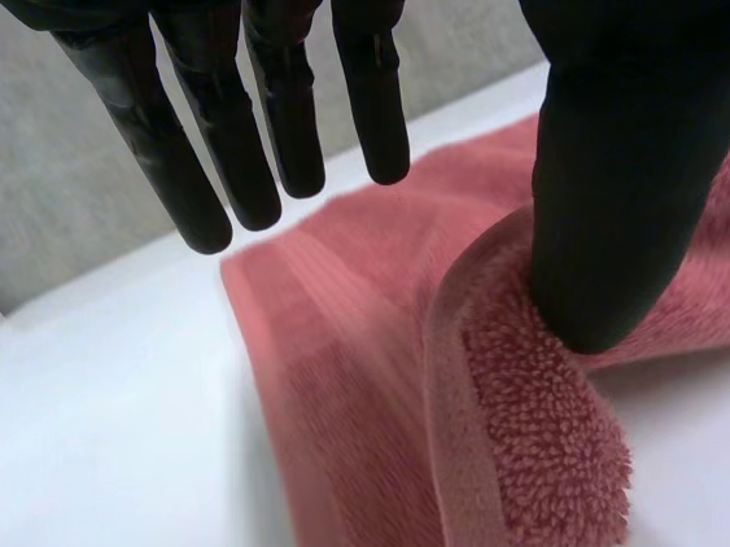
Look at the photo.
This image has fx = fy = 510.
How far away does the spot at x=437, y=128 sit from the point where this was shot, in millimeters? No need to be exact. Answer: 582 millimeters
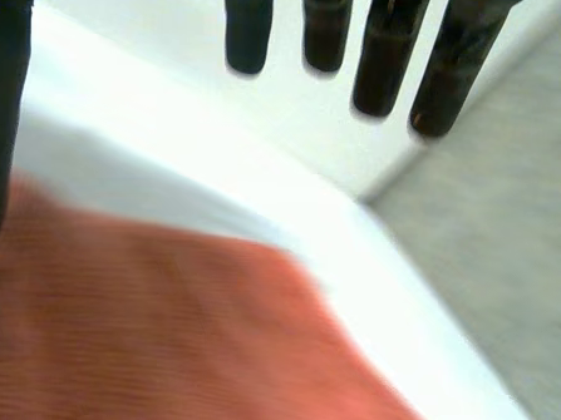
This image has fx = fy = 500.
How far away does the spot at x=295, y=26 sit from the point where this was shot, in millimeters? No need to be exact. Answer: 644 millimeters
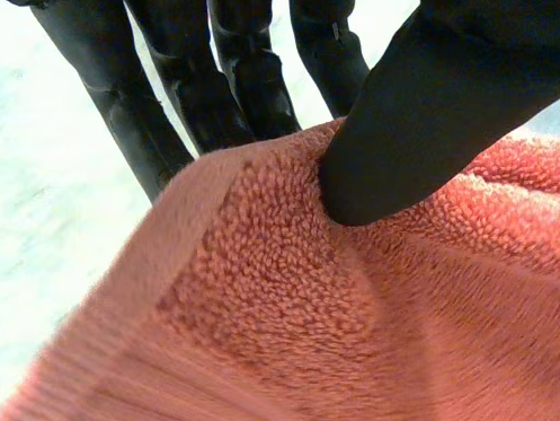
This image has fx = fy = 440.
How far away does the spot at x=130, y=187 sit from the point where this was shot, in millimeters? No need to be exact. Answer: 609 millimeters
